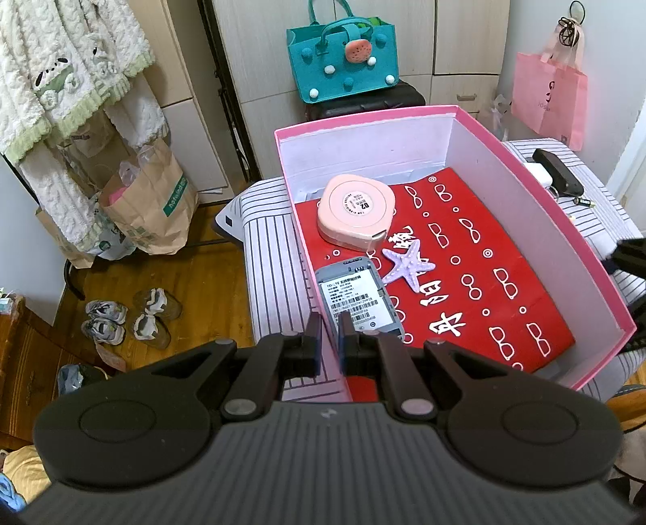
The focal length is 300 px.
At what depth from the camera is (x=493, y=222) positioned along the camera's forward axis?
0.282m

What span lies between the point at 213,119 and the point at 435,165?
1.042m

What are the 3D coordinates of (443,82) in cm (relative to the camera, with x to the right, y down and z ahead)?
(45.4, -65.5, 98.1)

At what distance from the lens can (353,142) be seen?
0.297 m

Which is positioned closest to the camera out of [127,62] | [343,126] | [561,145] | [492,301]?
[492,301]

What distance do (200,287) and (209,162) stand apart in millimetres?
518

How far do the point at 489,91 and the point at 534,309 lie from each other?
1.214 metres

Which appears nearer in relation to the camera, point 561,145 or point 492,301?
point 492,301

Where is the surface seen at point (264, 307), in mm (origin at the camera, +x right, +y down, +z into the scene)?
(-59, 53, 275)

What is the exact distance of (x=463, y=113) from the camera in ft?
0.922

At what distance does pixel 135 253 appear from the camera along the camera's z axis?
1.230 m

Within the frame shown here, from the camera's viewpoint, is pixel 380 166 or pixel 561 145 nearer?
pixel 380 166

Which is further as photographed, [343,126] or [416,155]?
[416,155]

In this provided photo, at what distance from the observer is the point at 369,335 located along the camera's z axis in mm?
105

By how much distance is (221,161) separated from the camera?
1.186 metres

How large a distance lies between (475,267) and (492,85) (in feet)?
3.873

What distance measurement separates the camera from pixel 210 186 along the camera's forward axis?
49.73 inches

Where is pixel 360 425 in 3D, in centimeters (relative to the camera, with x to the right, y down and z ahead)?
(0.7, 3.6, 5.5)

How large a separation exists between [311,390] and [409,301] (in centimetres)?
11.5

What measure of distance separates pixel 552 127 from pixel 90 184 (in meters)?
1.845

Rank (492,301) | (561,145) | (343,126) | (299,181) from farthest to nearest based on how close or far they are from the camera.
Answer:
1. (561,145)
2. (299,181)
3. (343,126)
4. (492,301)

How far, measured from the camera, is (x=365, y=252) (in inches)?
11.66

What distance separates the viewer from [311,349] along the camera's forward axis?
10.2 cm
